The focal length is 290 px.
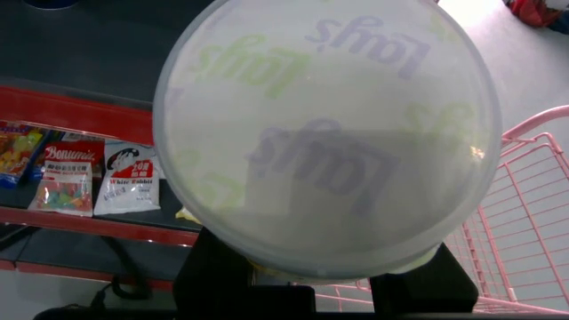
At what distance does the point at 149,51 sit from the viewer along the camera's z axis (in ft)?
1.16

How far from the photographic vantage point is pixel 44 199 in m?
0.64

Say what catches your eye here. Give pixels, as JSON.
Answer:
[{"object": "pink cart", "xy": [533, 221]}]

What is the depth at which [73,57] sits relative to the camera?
325 millimetres

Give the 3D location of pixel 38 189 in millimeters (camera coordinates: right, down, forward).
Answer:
(-541, 60, 638)

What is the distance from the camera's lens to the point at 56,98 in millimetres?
294

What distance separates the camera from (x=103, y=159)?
67.3cm

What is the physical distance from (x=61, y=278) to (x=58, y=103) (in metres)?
1.03

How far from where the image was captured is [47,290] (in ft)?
3.30

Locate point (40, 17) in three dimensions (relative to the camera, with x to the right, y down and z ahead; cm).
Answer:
(-29.8, -17.8, 35.3)

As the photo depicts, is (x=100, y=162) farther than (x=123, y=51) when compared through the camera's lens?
Yes

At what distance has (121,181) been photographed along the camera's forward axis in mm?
658

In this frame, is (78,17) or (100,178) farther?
(100,178)

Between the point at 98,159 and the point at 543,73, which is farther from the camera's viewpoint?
the point at 543,73

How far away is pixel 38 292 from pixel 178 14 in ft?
3.69

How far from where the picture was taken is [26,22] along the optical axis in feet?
1.13

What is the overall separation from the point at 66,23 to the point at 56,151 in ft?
1.38

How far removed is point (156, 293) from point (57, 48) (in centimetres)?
91.8
